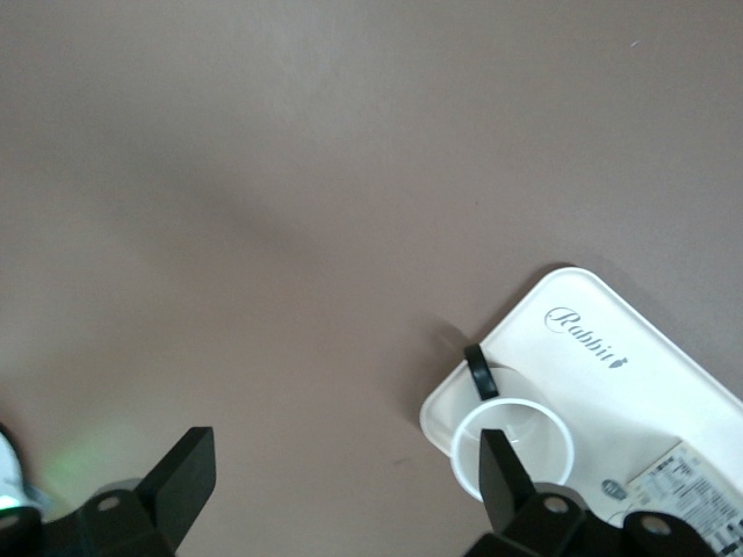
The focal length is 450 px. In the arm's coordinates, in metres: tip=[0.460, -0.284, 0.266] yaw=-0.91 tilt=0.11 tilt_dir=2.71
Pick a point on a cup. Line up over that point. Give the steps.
Cup: pixel (517, 420)
Going straight down, the gripper lands at: (392, 308)
Error right in the image ~ 0.120 m
Error up in the image ~ -0.110 m
Image right, in the arm's axes = (cos(yaw), sin(yaw)) = (cos(-0.91), sin(-0.91)) = (0.614, -0.790)
Image up, in the arm's axes = (-sin(yaw), cos(yaw)) = (0.790, 0.614)
Move = error right * image right + error up * image up = 0.120 * (0.614, -0.790) + (-0.110) * (0.790, 0.614) = (-0.013, -0.162) m
Target = tip + move = (0.460, -0.284) + (-0.013, -0.162) = (0.447, -0.446) m
Length of the move = sqrt((-0.013)**2 + (-0.162)**2) = 0.163 m
Lined up already (within 0.02 m)? 0.163 >= 0.02, so no
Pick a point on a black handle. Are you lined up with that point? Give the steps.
Black handle: pixel (483, 380)
Going straight down, the gripper lands at: (392, 308)
Error right in the image ~ 0.078 m
Error up in the image ~ -0.045 m
Image right, in the arm's axes = (cos(yaw), sin(yaw)) = (cos(-0.91), sin(-0.91)) = (0.614, -0.790)
Image up, in the arm's axes = (-sin(yaw), cos(yaw)) = (0.790, 0.614)
Move = error right * image right + error up * image up = 0.078 * (0.614, -0.790) + (-0.045) * (0.790, 0.614) = (0.012, -0.089) m
Target = tip + move = (0.460, -0.284) + (0.012, -0.089) = (0.472, -0.373) m
Length of the move = sqrt(0.012**2 + (-0.089)**2) = 0.090 m
Lined up (within 0.02 m)? 0.090 >= 0.02, so no
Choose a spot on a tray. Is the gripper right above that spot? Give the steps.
Tray: pixel (630, 395)
Going straight down, the gripper lands at: (392, 308)
Error right in the image ~ 0.226 m
Error up in the image ~ -0.083 m
Image right, in the arm's axes = (cos(yaw), sin(yaw)) = (cos(-0.91), sin(-0.91)) = (0.614, -0.790)
Image up, in the arm's axes = (-sin(yaw), cos(yaw)) = (0.790, 0.614)
Move = error right * image right + error up * image up = 0.226 * (0.614, -0.790) + (-0.083) * (0.790, 0.614) = (0.073, -0.230) m
Target = tip + move = (0.460, -0.284) + (0.073, -0.230) = (0.533, -0.514) m
Length of the move = sqrt(0.073**2 + (-0.230)**2) = 0.241 m
Lined up (within 0.02 m)? 0.241 >= 0.02, so no
